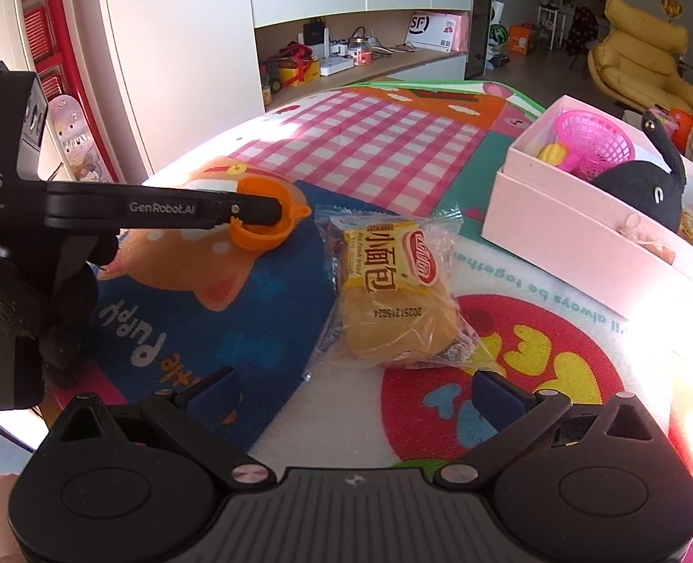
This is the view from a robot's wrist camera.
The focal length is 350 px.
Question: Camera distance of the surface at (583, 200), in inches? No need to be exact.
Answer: 6 in

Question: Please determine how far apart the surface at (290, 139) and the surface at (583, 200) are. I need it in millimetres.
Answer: 258 mm

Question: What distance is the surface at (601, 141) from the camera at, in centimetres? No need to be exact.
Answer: 26 cm

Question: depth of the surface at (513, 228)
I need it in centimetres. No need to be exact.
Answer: 20 cm

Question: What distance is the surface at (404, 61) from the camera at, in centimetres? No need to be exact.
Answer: 157 cm

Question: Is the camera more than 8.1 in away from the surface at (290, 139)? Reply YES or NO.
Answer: YES

